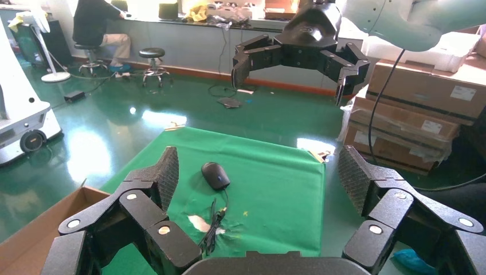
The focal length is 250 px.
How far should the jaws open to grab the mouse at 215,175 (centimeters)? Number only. 5.6
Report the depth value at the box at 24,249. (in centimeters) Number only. 51.2
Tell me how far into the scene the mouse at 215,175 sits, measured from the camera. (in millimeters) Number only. 697
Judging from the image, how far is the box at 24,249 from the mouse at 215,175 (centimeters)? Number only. 43.7
